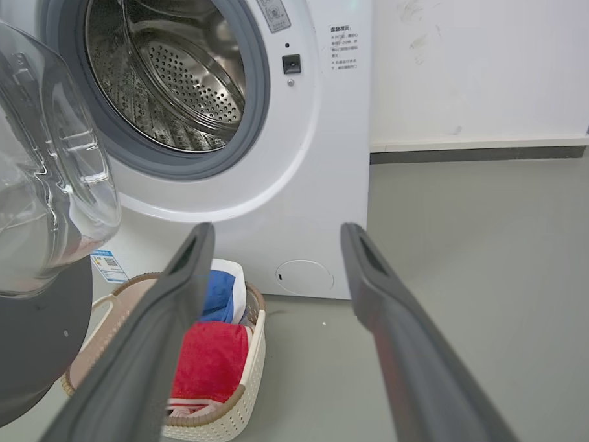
What's the as-the-crow-flies distance from the surface at (x=323, y=358) to the surface at (x=334, y=424) (inches)? Leave out the unit.
4.3
I need to know: is the surface at (x=196, y=85) nearer the camera than the surface at (x=323, y=358) is?
No.
Looking at this photo, is the surface at (x=334, y=424) farther from the camera than the surface at (x=457, y=221)?
No.
What's the z-distance of the surface at (x=496, y=183) from the camera (inches)? Leave out the unit.
37.1
Report the point-to-point distance between the surface at (x=457, y=221) and the surface at (x=196, y=85). Give it in inches. Leave out the unit.
29.5
Tell me the distance from the viewpoint to the surface at (x=282, y=377). Give it in inches. Leave out the unit.
22.6
Compute the depth of the surface at (x=262, y=56) in camera coordinates. Give it in inches. Leave out the unit.
15.6
